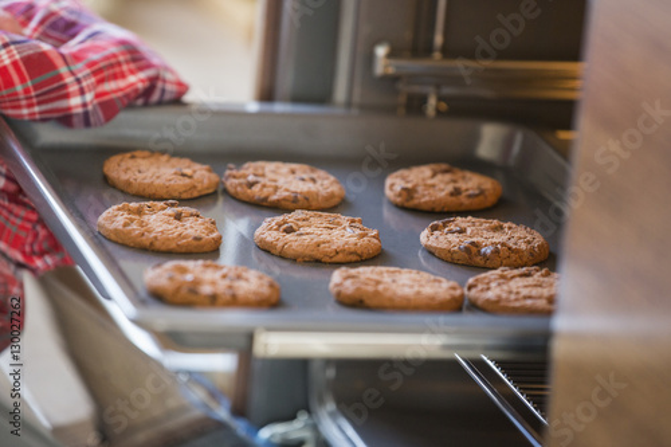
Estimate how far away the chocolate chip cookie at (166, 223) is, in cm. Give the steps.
Endpoints: (97, 226), (216, 226)
Real size ≈ 6.9 cm
Size in pixels = 216 - 97 = 119 px
Focal length ≈ 1740 px
Distance from the camera = focal length × real size / size in pixels = 1740 × 6.9 / 119 = 100.9 cm
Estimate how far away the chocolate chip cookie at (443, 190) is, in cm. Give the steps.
Endpoints: (383, 187), (502, 187)
Real size ≈ 7.7 cm
Size in pixels = 502 - 383 = 119 px
Distance from the camera = focal length × real size / size in pixels = 1740 × 7.7 / 119 = 112.6 cm
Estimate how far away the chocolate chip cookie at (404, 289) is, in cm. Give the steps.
Endpoints: (328, 285), (464, 293)
Real size ≈ 7.3 cm
Size in pixels = √((464 - 328)² + (293 - 285)²) = 136 px
Distance from the camera = focal length × real size / size in pixels = 1740 × 7.3 / 136 = 93.4 cm
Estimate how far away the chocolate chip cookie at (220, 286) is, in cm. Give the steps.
Endpoints: (144, 282), (279, 285)
Real size ≈ 7.1 cm
Size in pixels = √((279 - 144)² + (285 - 282)²) = 135 px
Distance from the camera = focal length × real size / size in pixels = 1740 × 7.1 / 135 = 91.5 cm
